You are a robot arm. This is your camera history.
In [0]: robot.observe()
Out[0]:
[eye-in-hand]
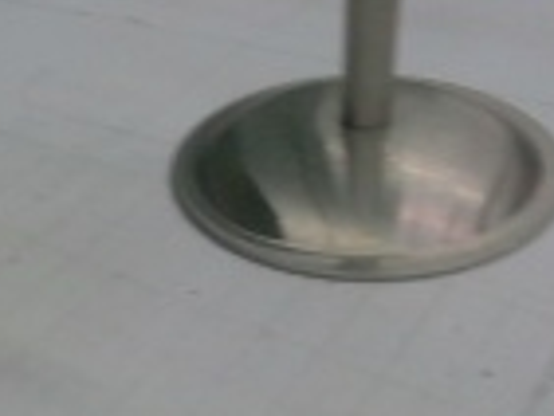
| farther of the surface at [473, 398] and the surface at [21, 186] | The surface at [21, 186]. |
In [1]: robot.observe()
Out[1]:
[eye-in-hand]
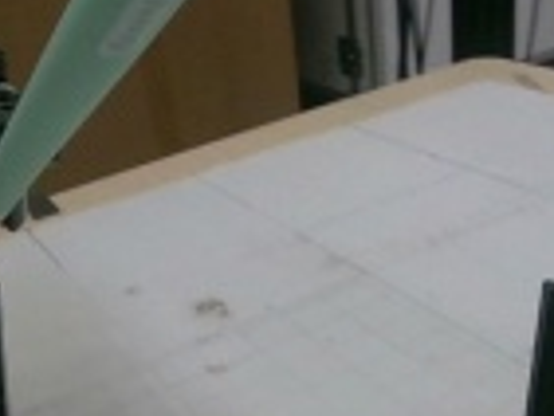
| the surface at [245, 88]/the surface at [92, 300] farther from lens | The surface at [245, 88]. |
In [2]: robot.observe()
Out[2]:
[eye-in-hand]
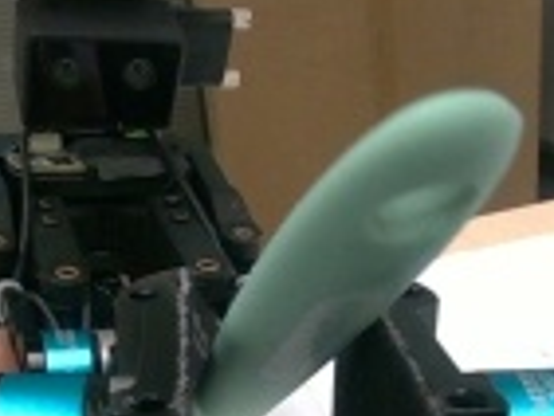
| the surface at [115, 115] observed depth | 23.8 centimetres. |
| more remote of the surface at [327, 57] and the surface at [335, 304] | The surface at [327, 57]. |
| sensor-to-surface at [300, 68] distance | 188.2 centimetres. |
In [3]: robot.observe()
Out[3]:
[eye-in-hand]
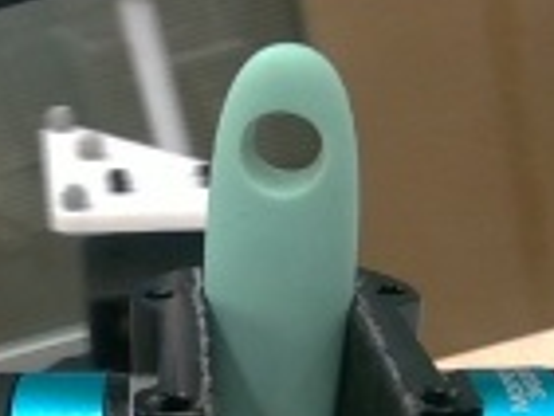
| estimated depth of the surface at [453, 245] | 191.3 centimetres. |
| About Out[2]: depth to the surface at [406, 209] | 8.0 centimetres. |
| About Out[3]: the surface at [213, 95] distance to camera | 245.8 centimetres. |
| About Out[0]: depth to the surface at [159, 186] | 33.4 centimetres. |
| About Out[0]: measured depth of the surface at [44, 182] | 34.0 centimetres. |
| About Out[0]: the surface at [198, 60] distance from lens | 43.0 centimetres. |
